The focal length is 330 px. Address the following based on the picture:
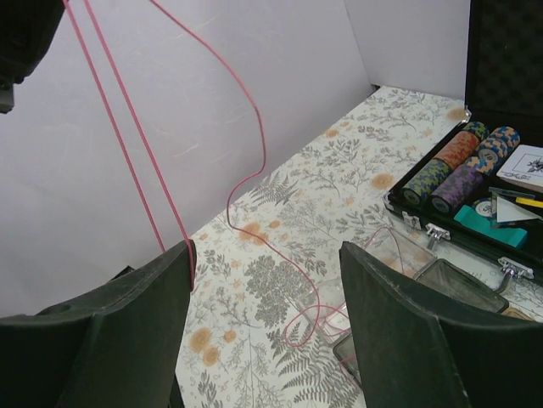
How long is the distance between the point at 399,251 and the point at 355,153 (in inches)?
10.47

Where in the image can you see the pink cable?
(124, 149)

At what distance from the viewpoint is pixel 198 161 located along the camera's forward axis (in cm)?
73.2

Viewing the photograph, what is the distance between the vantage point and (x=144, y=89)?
2.055 ft

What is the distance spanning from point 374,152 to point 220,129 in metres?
0.33

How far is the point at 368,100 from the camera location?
791mm

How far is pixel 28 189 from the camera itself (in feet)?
1.97

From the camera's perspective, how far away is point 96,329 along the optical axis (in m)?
0.07

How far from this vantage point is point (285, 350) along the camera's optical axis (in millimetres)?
450

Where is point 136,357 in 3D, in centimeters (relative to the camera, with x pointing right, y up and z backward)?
(-3.4, -3.8, -8.4)

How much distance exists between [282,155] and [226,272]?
349mm

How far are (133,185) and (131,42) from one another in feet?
0.89

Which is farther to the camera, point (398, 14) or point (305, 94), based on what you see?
point (305, 94)

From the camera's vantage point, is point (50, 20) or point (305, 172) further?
point (305, 172)

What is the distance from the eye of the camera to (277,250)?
1.926ft

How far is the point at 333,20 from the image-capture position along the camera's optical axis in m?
0.74

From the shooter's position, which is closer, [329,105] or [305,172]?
[305,172]

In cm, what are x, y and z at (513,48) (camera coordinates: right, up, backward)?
(33.2, 21.8, -45.3)
